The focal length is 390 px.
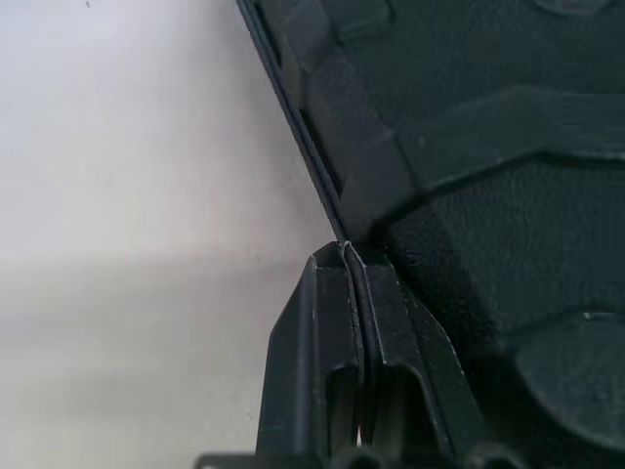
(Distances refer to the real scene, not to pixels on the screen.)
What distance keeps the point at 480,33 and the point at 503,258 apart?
0.062 meters

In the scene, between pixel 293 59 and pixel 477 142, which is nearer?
pixel 477 142

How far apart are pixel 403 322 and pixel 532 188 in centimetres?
4.0

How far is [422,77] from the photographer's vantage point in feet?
0.301

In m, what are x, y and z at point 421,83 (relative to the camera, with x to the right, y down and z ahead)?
(0.026, -0.036, 0.091)

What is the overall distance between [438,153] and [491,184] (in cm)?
1.2

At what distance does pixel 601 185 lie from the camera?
7.8 centimetres

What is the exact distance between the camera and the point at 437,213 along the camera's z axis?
0.075 meters

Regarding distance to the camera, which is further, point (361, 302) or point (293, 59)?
point (293, 59)

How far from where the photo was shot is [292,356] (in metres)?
0.061

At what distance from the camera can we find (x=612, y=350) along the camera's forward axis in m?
0.063

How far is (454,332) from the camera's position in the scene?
73 mm

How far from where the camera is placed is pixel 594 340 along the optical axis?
0.211 feet

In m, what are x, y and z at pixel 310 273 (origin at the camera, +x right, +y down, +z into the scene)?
(0.000, 0.007, 0.076)

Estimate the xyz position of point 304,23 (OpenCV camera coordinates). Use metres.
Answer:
(-0.002, -0.056, 0.101)

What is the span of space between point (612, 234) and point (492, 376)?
3.8 centimetres

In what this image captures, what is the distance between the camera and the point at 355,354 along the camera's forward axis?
6.1 centimetres

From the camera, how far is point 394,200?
0.079 metres

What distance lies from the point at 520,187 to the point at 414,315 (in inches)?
1.38

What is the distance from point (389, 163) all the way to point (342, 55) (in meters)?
0.033

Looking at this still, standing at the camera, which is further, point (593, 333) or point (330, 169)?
point (330, 169)
